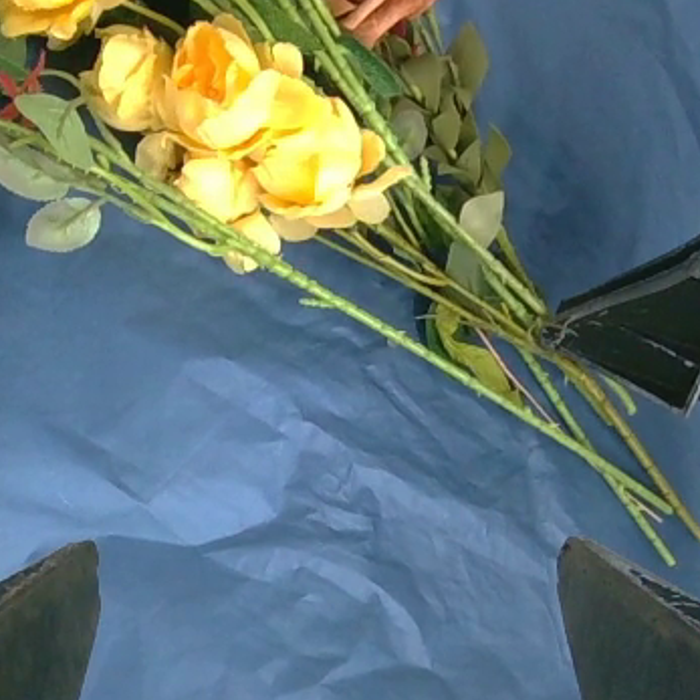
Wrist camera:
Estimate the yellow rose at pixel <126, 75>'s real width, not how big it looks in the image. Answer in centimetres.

2.4 cm

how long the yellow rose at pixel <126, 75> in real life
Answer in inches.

1.4 in

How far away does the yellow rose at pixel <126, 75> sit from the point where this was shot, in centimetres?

28.2 cm

